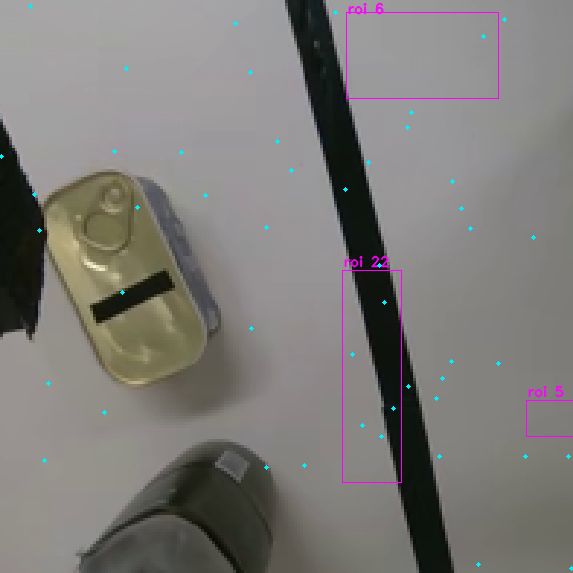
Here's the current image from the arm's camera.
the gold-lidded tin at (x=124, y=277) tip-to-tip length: 0.10m
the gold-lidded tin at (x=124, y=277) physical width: 0.06m
